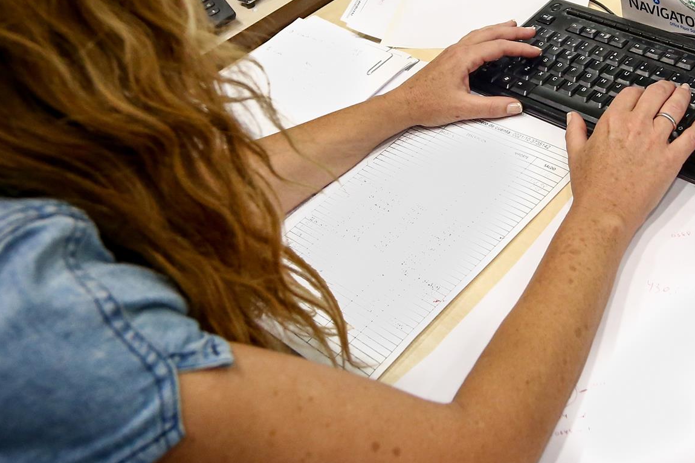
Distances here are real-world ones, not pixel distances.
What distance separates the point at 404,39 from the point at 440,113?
0.23m

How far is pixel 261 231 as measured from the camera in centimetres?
59

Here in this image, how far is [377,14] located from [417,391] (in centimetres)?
64

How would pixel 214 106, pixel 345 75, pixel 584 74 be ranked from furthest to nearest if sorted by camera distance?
pixel 345 75 > pixel 584 74 > pixel 214 106

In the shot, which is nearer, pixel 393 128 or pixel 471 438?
pixel 471 438

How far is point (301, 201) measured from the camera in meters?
0.82

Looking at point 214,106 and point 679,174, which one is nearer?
point 214,106

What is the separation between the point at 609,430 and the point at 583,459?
0.10 feet

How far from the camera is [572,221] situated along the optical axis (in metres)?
0.65

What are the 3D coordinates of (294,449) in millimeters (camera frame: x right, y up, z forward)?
(-32, -133, 445)

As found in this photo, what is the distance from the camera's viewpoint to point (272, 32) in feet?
3.67

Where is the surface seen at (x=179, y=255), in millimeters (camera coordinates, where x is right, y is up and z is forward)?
(-118, -17, 514)

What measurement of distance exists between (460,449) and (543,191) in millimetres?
317

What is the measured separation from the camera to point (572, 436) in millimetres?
546

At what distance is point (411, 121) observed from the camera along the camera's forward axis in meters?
0.84

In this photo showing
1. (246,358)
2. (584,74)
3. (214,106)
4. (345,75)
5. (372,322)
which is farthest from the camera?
(345,75)

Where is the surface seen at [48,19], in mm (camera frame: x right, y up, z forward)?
(-182, 129, 449)

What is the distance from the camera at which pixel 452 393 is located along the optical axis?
60 centimetres

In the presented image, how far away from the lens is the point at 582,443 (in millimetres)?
540

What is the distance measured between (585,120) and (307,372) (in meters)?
0.44

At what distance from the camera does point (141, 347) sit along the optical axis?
0.40 meters

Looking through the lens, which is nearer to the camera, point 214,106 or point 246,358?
point 246,358

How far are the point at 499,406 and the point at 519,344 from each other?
59 millimetres
